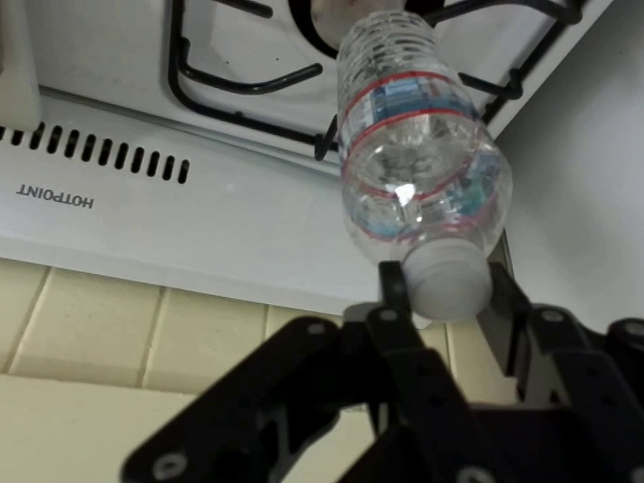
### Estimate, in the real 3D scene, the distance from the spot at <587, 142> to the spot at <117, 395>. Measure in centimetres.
37.6

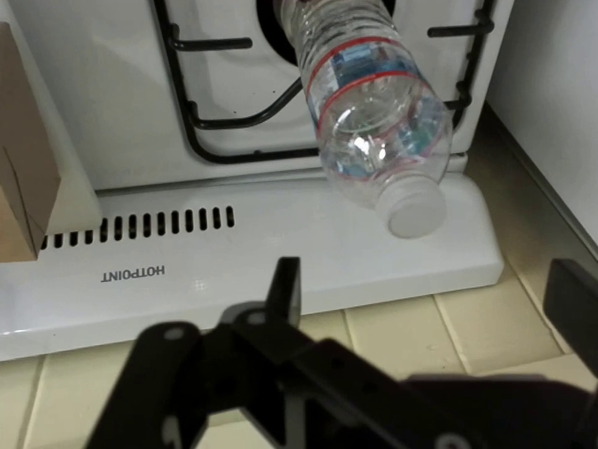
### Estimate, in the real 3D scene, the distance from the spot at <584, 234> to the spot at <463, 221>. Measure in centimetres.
14.2

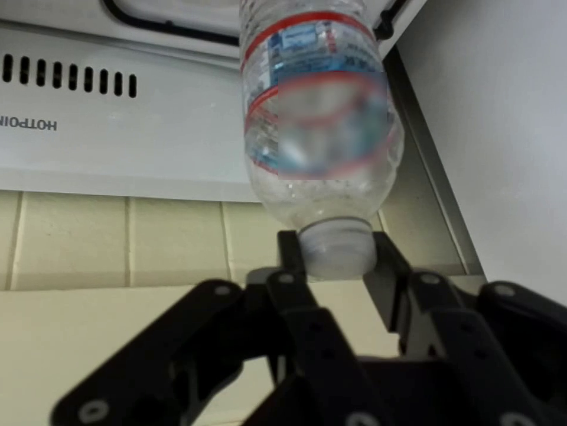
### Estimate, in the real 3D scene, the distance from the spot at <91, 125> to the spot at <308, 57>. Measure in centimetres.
21.1

